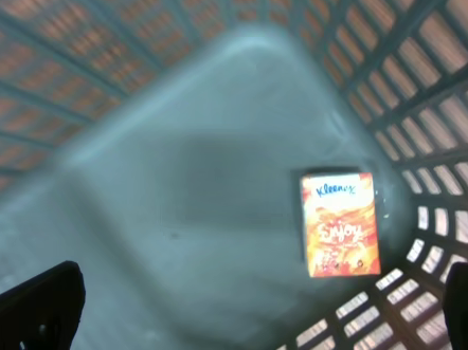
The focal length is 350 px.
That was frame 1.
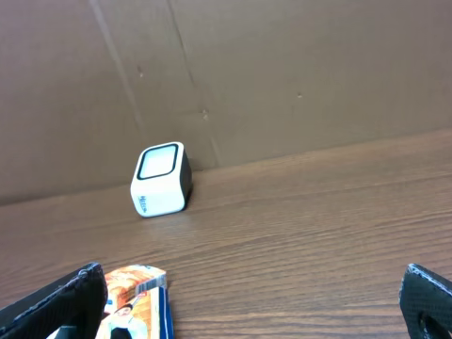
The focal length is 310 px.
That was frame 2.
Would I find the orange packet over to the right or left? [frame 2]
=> left
